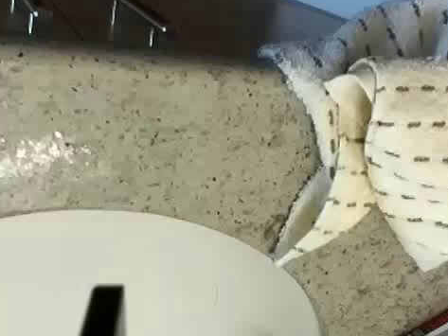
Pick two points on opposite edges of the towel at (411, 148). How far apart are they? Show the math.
Physical size ≈ 19.7 cm
Edges: (402, 0), (420, 268)
Apparent size = √((420 − 402)² + (268 − 0)²) = 269 px
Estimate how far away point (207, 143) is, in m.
0.443
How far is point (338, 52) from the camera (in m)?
0.440
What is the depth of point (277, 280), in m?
0.519
